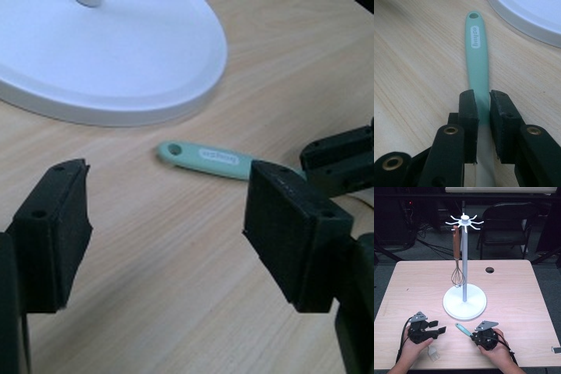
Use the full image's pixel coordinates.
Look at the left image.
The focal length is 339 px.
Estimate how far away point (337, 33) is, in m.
0.366
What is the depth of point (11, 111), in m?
0.171
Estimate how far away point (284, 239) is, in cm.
8.4
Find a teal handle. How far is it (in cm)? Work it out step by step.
Location: (206, 159)
Opposite edges: (201, 170), (205, 146)
Size in pixels = √((205 - 201)² + (170 - 146)²) = 24 px
True size ≈ 1.4 cm
Distance = focal length · true size / size in pixels = 339 · 1.4 / 24 = 19.8 cm
